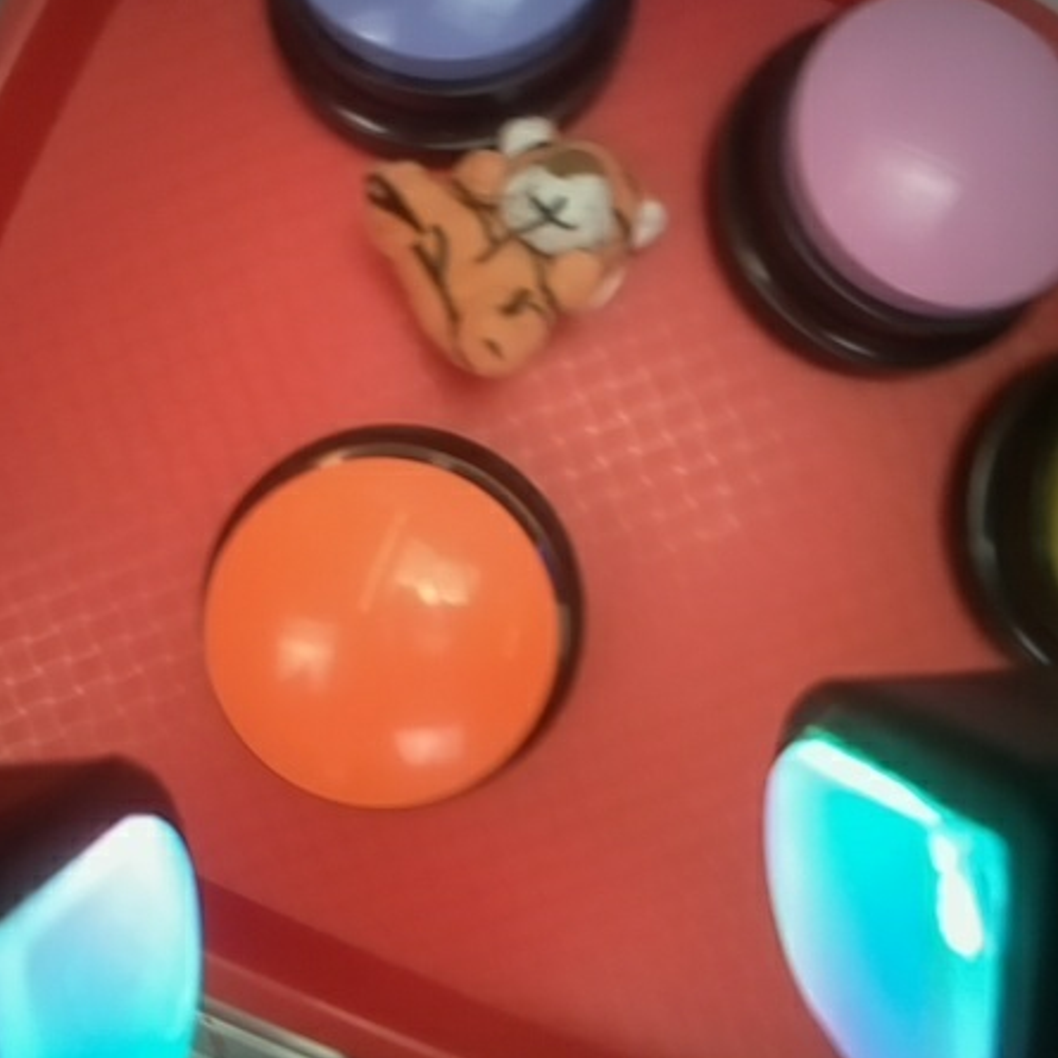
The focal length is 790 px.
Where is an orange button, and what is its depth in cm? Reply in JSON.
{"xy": [372, 562], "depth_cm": 15.7}
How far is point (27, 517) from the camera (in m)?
0.19
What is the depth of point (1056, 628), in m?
0.18
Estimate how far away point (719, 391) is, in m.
0.19
